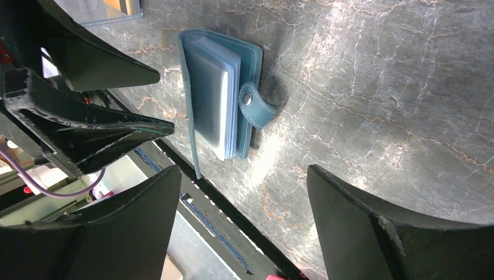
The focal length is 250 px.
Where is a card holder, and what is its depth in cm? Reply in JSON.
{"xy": [229, 109], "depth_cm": 20.2}
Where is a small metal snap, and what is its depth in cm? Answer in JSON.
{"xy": [247, 96], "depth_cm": 19.1}
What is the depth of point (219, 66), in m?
0.183
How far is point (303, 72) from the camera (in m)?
0.170
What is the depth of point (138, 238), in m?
0.091
